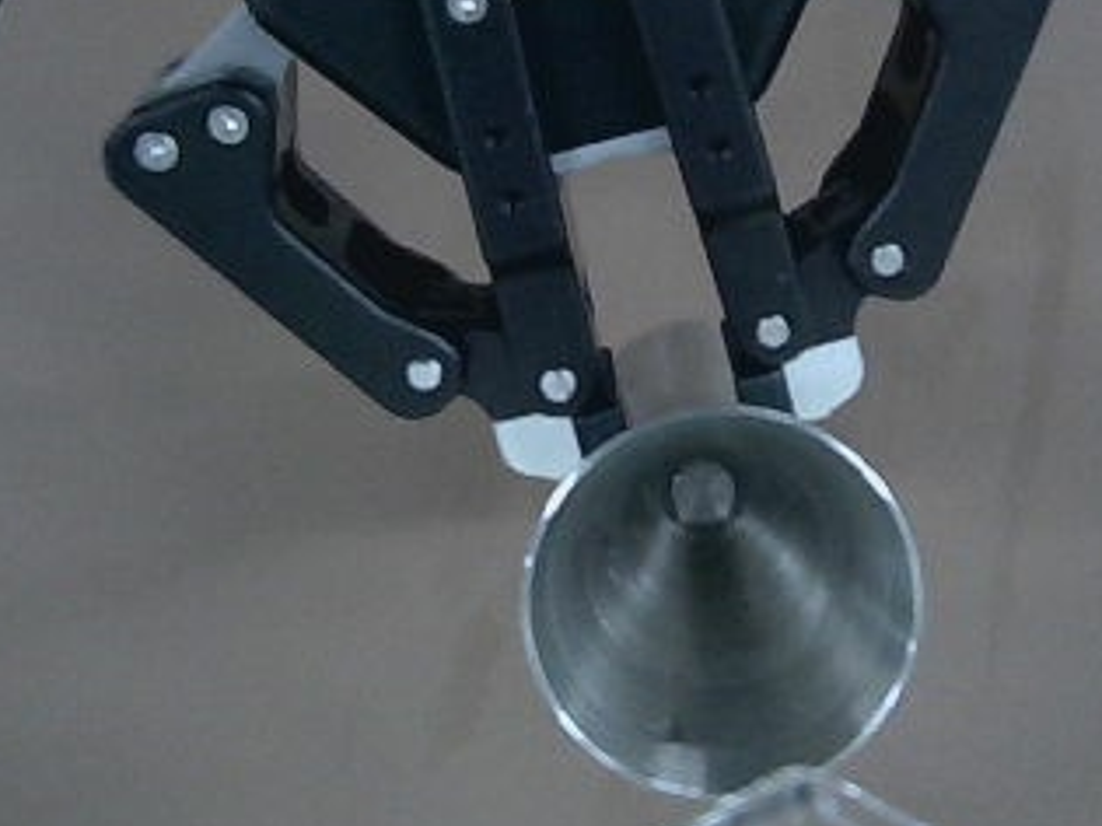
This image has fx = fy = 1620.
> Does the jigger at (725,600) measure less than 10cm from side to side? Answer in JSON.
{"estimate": true}
